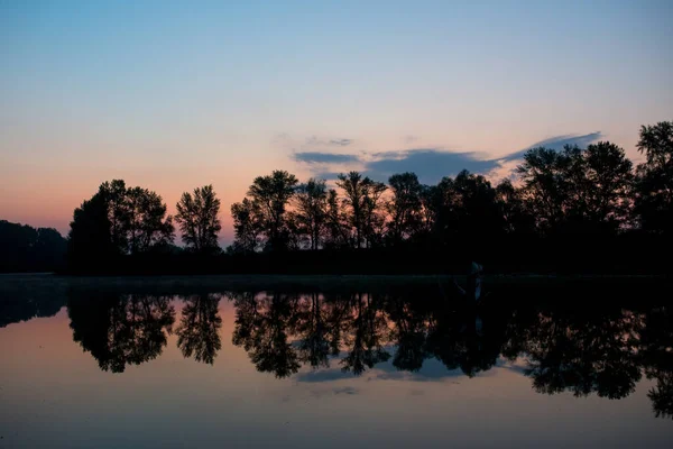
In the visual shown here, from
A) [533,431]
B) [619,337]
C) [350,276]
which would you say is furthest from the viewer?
[350,276]

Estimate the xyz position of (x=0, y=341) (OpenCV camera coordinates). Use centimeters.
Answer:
(-1238, 432, 1830)

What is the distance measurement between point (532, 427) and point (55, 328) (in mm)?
20440

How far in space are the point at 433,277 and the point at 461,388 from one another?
46498 millimetres

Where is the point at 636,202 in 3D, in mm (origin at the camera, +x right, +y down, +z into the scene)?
(32331, -2357, 53500)

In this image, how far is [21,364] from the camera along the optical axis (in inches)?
560

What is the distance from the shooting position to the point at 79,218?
79.7m

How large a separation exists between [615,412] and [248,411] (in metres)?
6.77

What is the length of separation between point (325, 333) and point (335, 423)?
10330mm

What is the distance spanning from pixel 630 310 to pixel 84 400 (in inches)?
927

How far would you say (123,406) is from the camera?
9773 mm

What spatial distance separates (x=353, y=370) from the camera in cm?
1269

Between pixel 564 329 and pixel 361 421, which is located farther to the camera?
pixel 564 329

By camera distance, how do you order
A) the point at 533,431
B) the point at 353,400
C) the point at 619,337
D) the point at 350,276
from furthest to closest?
the point at 350,276 → the point at 619,337 → the point at 353,400 → the point at 533,431

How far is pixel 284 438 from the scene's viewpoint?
7855 mm

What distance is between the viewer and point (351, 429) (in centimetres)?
822

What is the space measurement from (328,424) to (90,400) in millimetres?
5299

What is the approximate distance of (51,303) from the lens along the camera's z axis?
34.0 m

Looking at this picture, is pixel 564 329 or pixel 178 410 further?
pixel 564 329

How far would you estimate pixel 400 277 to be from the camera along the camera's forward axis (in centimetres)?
5875

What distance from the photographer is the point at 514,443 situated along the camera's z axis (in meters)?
7.51

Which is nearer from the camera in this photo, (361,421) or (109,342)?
(361,421)

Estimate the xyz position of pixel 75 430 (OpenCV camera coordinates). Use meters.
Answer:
(-4.42, 3.49, 8.42)
